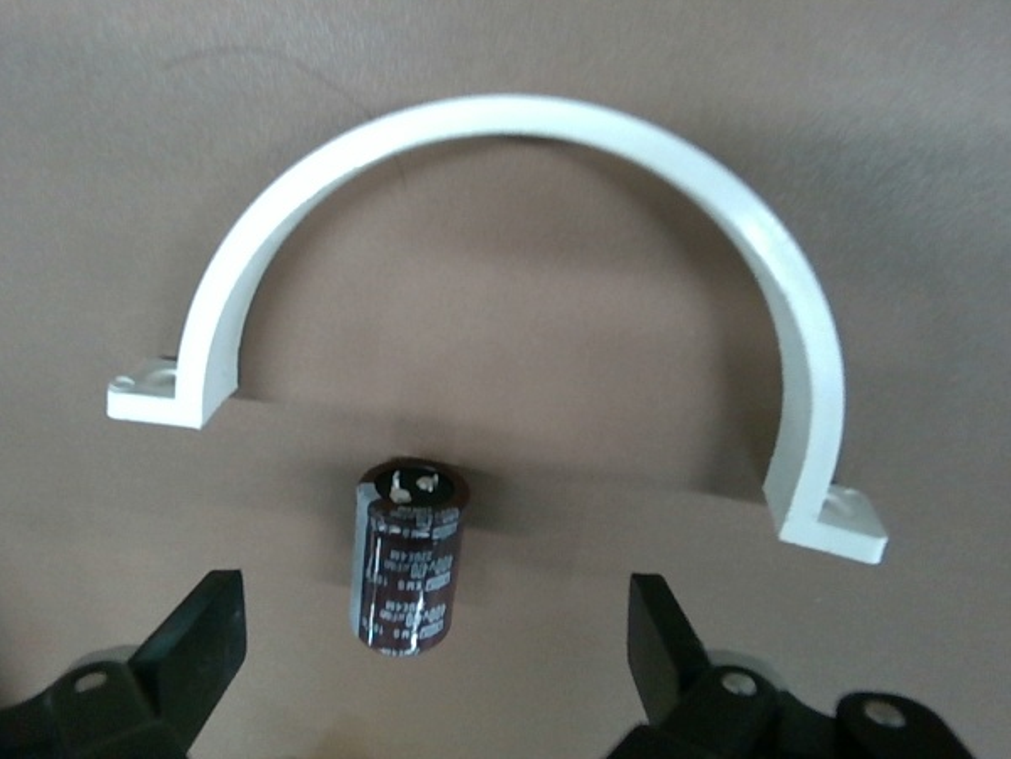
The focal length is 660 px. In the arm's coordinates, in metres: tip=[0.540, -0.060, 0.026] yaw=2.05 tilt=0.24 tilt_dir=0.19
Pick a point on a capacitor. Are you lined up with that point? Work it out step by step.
Capacitor: pixel (408, 562)
Spot straight below the gripper: (440, 586)
Offset right in the image ~ -0.007 m
Offset up in the image ~ 0.010 m
Image right, in the arm's axes = (cos(yaw), sin(yaw)) = (cos(2.05), sin(2.05)) = (-0.461, 0.887)
Image up, in the arm's axes = (-sin(yaw), cos(yaw)) = (-0.887, -0.461)
Move = offset right * image right + offset up * image up = -0.007 * (-0.461, 0.887) + 0.010 * (-0.887, -0.461) = (-0.006, -0.011) m
Goal = tip + move = (0.540, -0.060) + (-0.006, -0.011) = (0.534, -0.071) m
Length of the move = sqrt((-0.006)**2 + (-0.011)**2) = 0.013 m
Lined up (within 0.02 m)? 0.013 < 0.02, so yes
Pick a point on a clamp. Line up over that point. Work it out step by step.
Clamp: pixel (506, 118)
Spot straight below the gripper: (440, 586)
Offset right in the image ~ 0.018 m
Offset up in the image ~ 0.116 m
Image right, in the arm's axes = (cos(yaw), sin(yaw)) = (cos(2.05), sin(2.05)) = (-0.461, 0.887)
Image up, in the arm's axes = (-sin(yaw), cos(yaw)) = (-0.887, -0.461)
Move = offset right * image right + offset up * image up = 0.018 * (-0.461, 0.887) + 0.116 * (-0.887, -0.461) = (-0.111, -0.038) m
Goal = tip + move = (0.540, -0.060) + (-0.111, -0.038) = (0.429, -0.098) m
Length of the move = sqrt((-0.111)**2 + (-0.038)**2) = 0.117 m
Already lined up (within 0.02 m)? 0.117 >= 0.02, so no
